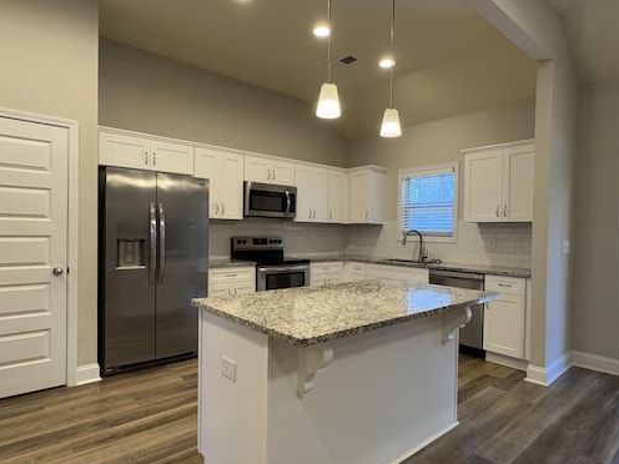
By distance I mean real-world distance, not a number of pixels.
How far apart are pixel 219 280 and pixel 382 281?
2008mm

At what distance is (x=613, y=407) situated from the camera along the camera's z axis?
2938 mm

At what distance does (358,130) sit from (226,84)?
2.16 metres

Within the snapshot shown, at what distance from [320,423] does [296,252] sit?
3936 mm

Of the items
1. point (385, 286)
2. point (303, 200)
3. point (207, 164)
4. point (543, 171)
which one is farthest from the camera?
point (303, 200)

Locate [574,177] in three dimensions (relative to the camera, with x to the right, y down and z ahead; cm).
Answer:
(271, -55, 386)

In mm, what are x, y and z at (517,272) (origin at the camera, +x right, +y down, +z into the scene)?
(2072, 405, 3761)

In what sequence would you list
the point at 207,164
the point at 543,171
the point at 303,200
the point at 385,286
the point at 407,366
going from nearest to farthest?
the point at 407,366
the point at 385,286
the point at 543,171
the point at 207,164
the point at 303,200

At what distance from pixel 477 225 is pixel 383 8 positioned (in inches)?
106

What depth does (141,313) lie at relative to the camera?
3573 millimetres

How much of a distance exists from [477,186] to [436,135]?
1163 millimetres

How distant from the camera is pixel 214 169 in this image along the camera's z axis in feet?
14.8

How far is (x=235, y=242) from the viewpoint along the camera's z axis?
4.92 metres

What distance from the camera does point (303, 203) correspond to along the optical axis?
17.7ft

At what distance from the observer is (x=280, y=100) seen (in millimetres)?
5471

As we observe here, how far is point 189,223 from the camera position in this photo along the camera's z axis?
3883 millimetres

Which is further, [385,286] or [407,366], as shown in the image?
[385,286]

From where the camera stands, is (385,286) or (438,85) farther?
(438,85)

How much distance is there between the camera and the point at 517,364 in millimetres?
3758

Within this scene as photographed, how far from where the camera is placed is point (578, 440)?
2445mm

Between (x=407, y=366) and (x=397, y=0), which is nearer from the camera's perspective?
(x=407, y=366)

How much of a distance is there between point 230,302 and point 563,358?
355cm

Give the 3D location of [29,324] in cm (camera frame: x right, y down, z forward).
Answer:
(-219, 73, 302)
